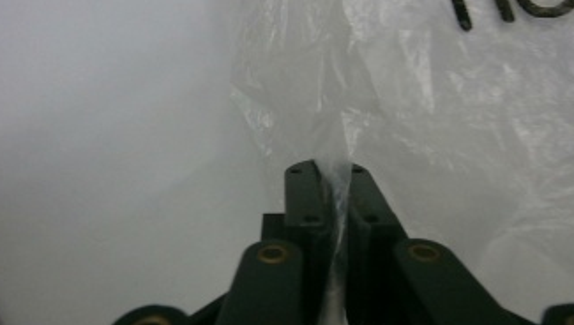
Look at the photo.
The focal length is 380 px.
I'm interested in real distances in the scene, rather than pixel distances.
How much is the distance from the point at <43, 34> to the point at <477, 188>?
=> 0.197 meters.
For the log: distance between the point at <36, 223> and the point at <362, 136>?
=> 0.132 meters.
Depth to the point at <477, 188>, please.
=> 0.149 meters.
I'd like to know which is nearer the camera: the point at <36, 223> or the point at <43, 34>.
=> The point at <36, 223>.
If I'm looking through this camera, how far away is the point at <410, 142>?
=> 0.153 meters.
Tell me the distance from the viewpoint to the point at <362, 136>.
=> 0.155 meters.
